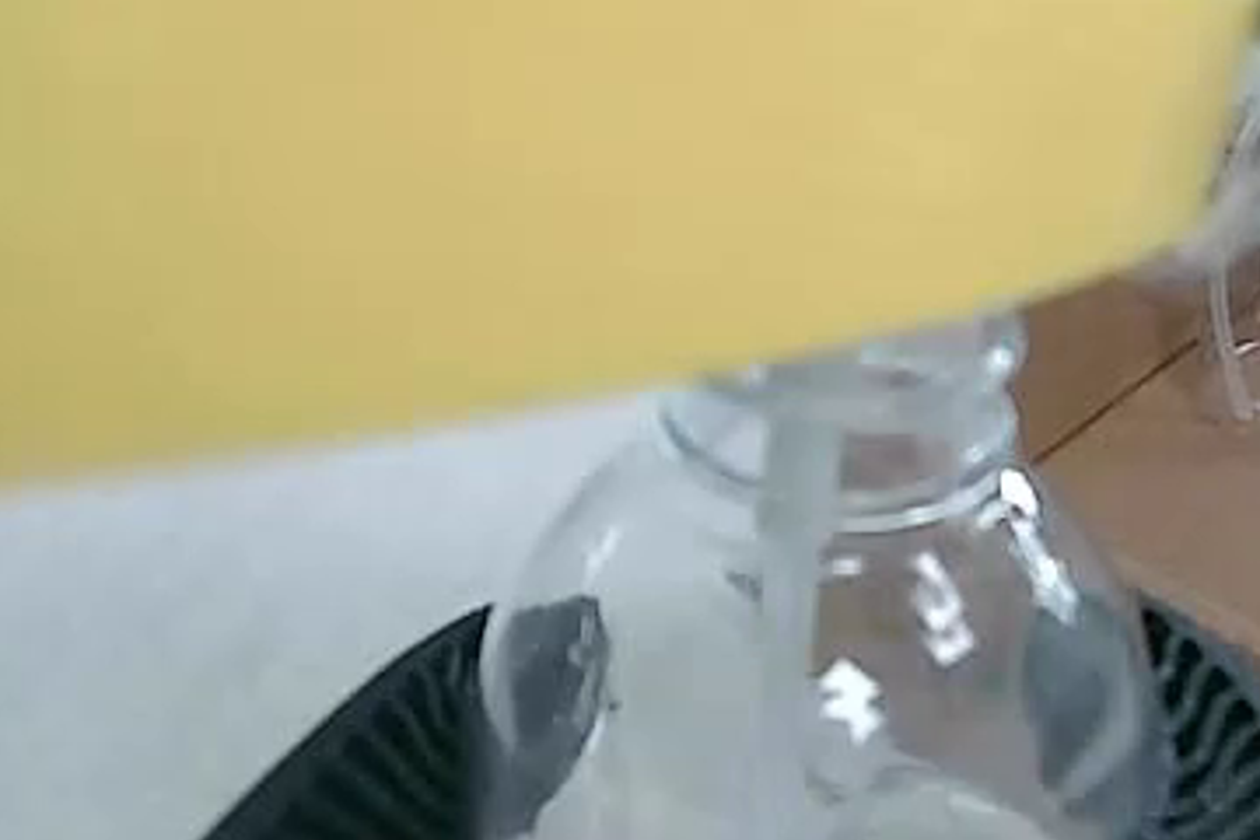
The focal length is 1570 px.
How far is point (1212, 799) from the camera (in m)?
0.099
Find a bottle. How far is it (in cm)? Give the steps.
Location: (964, 740)
Opposite edges: (487, 782), (1158, 748)
Size in the image = sqrt((1158 - 487)^2 + (782 - 748)^2) = 672 px
True size ≈ 4.3 cm
Distance = focal length * true size / size in the image = 1570 * 4.3 / 672 = 10.0 cm
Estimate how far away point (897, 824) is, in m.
0.096
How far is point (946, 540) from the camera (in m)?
0.096
